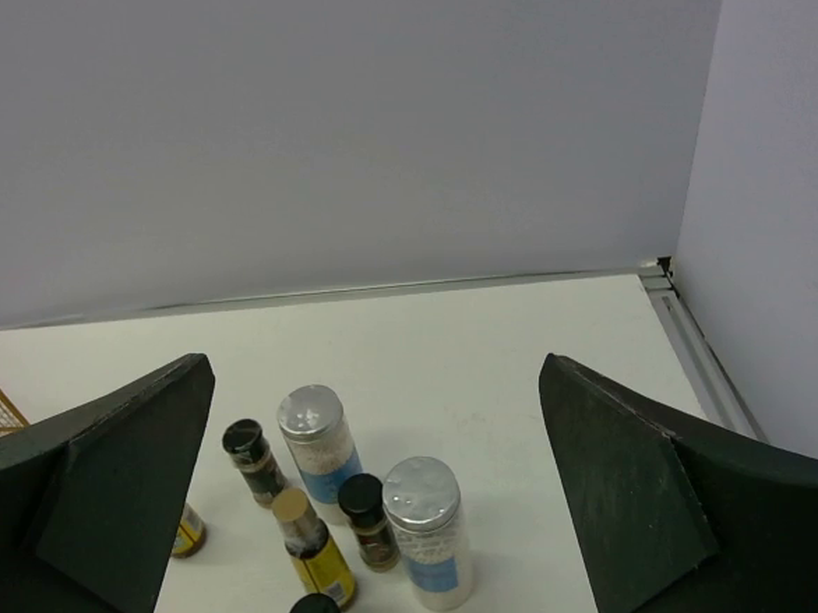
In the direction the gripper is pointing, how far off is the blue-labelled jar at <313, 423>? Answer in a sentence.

For the fingertips to be even with the blue-labelled jar at <313, 423>, the arm must advance 5.6 inches.

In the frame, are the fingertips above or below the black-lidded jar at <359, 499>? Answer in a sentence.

The fingertips appear above the black-lidded jar at <359, 499> in the frame.

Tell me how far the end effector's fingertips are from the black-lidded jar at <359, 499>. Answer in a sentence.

From the end effector fingertips to the black-lidded jar at <359, 499> it is 13.6 inches.

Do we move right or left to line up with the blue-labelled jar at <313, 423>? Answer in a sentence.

To reach the blue-labelled jar at <313, 423>, the hand has to go left.

